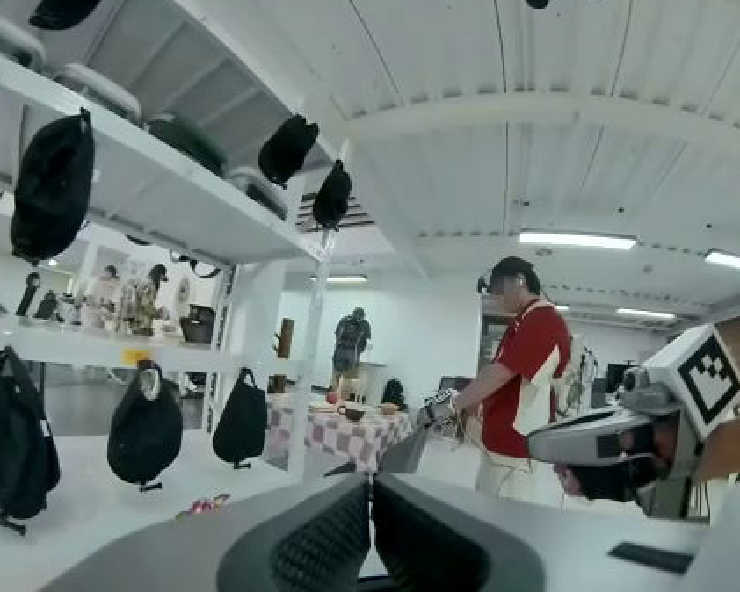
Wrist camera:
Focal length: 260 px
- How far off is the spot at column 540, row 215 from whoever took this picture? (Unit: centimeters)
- Approximately 275.3 centimeters.
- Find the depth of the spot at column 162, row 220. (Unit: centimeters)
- Estimated at 78.0 centimeters.
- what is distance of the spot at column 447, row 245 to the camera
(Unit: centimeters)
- Its depth is about 374.9 centimeters.
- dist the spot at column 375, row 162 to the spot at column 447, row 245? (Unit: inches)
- 66.5 inches or so.
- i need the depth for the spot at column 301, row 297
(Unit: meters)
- Depth: 4.952 meters.
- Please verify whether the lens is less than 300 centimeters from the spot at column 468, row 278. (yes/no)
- No.
